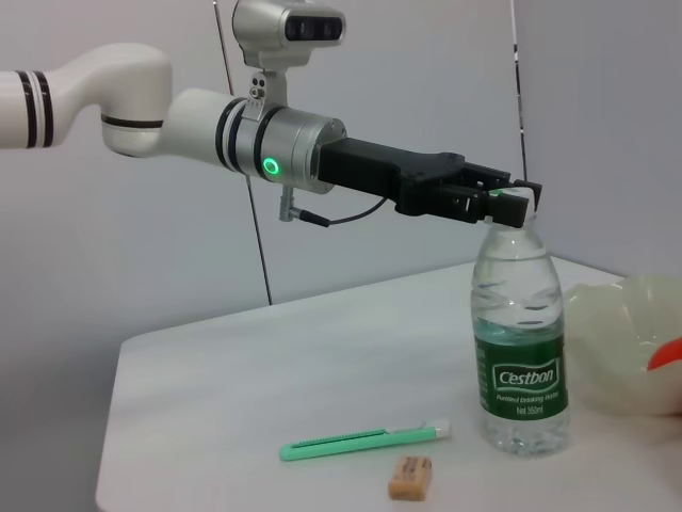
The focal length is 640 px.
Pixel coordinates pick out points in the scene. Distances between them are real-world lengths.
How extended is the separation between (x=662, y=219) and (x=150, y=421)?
568 mm

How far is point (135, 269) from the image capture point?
83.1 centimetres

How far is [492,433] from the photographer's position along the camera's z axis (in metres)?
0.455

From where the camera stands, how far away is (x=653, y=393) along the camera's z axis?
446 mm

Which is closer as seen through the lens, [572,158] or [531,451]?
[531,451]

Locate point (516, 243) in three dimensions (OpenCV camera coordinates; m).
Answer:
(0.109, -0.009, 0.420)

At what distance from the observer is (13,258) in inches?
31.00

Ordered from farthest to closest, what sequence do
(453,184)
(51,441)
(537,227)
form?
(537,227)
(51,441)
(453,184)

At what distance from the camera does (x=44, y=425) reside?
835 millimetres

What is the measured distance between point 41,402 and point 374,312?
0.441 m

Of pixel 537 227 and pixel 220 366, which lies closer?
pixel 220 366

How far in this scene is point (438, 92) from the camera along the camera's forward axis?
894 mm

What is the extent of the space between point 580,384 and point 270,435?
0.249m

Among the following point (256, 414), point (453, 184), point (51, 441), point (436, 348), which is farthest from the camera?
point (51, 441)

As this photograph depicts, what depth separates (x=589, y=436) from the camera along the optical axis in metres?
0.455

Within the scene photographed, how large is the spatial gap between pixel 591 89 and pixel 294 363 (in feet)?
1.574

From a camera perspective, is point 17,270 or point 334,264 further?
point 334,264

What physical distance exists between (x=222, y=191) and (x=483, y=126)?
38.0 cm

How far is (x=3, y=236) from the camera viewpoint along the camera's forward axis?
78.0cm

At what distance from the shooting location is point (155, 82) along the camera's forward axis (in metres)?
0.476

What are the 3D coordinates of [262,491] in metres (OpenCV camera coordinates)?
(-0.058, 0.159, 0.443)

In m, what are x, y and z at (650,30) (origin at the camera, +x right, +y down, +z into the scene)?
(0.312, -0.234, 0.671)

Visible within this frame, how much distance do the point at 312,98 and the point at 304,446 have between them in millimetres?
507
